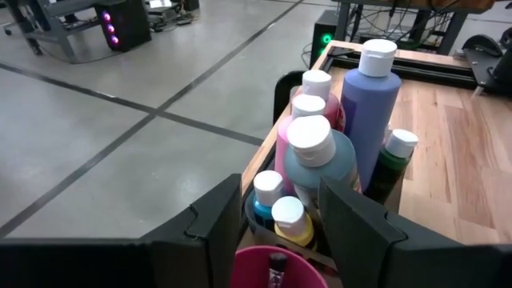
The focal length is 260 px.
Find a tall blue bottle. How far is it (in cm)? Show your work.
Location: (372, 84)
Edge pixels: (341, 105), (389, 120)
Span in the image = sqrt((389 - 341)^2 + (120 - 105)^2) = 50 px
True span: about 4.7 cm
Depth = focal length * true span / span in the image = 260 * 4.7 / 50 = 24.4 cm
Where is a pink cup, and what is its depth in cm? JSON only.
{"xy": [250, 276], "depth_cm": 16.5}
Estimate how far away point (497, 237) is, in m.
0.302
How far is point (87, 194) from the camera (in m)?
1.443
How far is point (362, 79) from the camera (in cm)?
23.0
